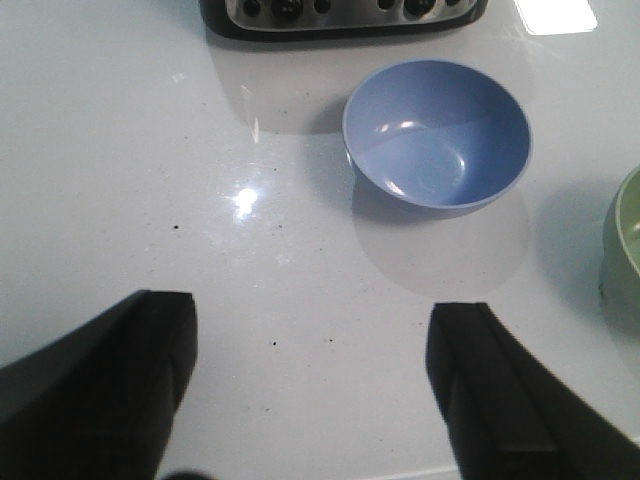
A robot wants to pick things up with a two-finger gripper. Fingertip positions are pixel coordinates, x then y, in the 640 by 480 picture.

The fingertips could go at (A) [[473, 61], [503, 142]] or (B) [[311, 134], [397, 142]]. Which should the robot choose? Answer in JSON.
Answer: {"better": "B", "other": "finger_hits_object"}

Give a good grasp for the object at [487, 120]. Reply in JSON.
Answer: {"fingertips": [[409, 154], [523, 191]]}

